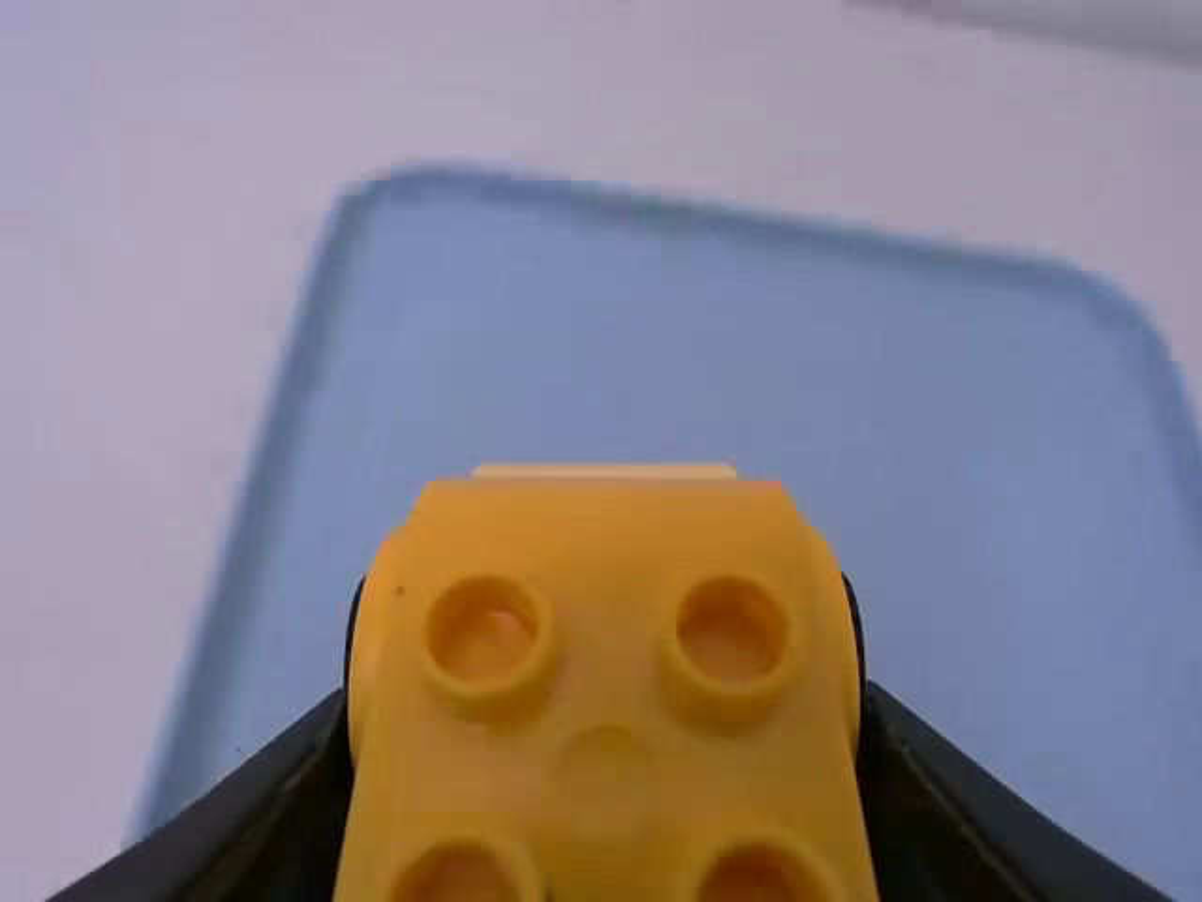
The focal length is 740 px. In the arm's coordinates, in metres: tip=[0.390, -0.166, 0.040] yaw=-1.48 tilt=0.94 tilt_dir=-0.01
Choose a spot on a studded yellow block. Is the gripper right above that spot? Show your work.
Studded yellow block: at (611, 649)
Where the gripper would land: (608, 729)
Error right in the image: about -0.003 m
Error up in the image: about 0.003 m
Image right, in the arm's axes = (cos(yaw), sin(yaw)) = (cos(-1.48), sin(-1.48)) = (0.091, -0.996)
Image up, in the arm's axes = (-sin(yaw), cos(yaw)) = (0.996, 0.091)
Move = error right * image right + error up * image up = -0.003 * (0.091, -0.996) + 0.003 * (0.996, 0.091) = (0.003, 0.003) m
Goal = tip + move = (0.390, -0.166) + (0.003, 0.003) = (0.393, -0.163) m
Distance to move = sqrt(0.003^2 + 0.003^2) = 0.004 m
Lined up (within 0.02 m)? 0.004 < 0.02, so yes
